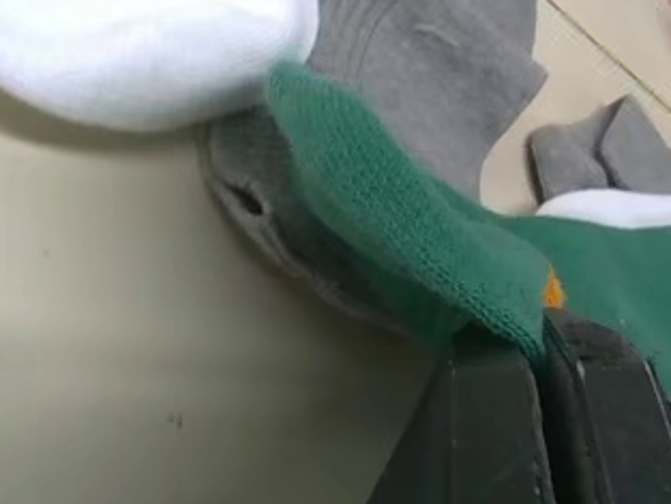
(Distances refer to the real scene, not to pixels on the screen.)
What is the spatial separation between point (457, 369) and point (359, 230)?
0.081 feet

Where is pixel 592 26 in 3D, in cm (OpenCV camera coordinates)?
(11.1, -9.7, 35.4)

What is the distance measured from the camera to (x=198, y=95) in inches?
5.18

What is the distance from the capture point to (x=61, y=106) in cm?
12.1

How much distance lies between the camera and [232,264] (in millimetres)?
147

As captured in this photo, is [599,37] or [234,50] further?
[599,37]

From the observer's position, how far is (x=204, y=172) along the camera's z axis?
0.150 meters

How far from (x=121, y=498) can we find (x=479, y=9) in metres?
0.164

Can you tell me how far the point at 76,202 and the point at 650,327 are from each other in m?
0.137

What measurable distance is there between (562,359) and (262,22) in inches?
3.20

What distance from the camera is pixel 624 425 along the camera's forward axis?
6.6 cm

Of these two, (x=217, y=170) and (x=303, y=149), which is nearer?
(x=303, y=149)

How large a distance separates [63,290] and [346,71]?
8.1 centimetres

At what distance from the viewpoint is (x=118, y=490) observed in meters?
0.116

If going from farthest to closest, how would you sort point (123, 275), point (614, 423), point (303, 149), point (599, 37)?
point (599, 37)
point (123, 275)
point (303, 149)
point (614, 423)

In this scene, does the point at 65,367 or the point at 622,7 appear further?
the point at 622,7

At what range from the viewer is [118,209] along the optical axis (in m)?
0.135

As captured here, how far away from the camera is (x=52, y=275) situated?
12.3 cm

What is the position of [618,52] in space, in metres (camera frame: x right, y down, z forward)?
(0.127, -0.090, 0.369)

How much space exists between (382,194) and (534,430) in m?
0.036

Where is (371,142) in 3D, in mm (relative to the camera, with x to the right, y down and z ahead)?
(4, -13, 99)

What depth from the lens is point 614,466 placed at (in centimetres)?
6.2

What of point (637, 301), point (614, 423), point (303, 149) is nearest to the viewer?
point (614, 423)
